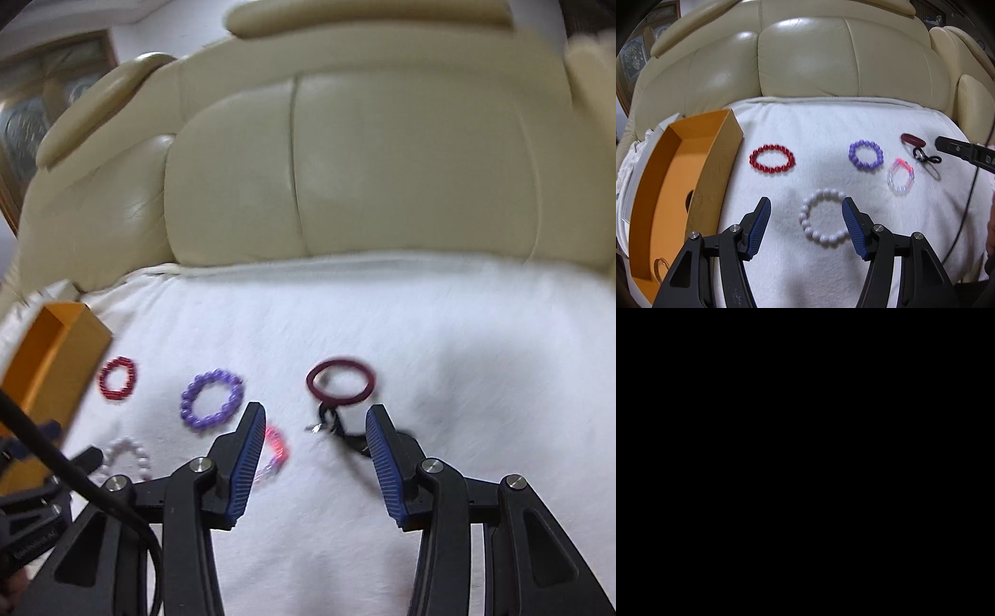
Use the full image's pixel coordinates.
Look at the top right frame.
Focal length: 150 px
the white fleece blanket @ x=829, y=118 depth estimate	26.5 cm
the cream leather sofa @ x=805, y=61 depth estimate	28.2 cm
point x=750, y=151 depth estimate	22.7 cm
point x=810, y=145 depth estimate	22.4 cm
point x=687, y=104 depth estimate	29.6 cm
point x=777, y=55 depth estimate	28.9 cm
closest between point x=860, y=142 and point x=757, y=128	point x=860, y=142
true distance the white fleece blanket @ x=829, y=118 to the cream leather sofa @ x=805, y=61	16.0 cm
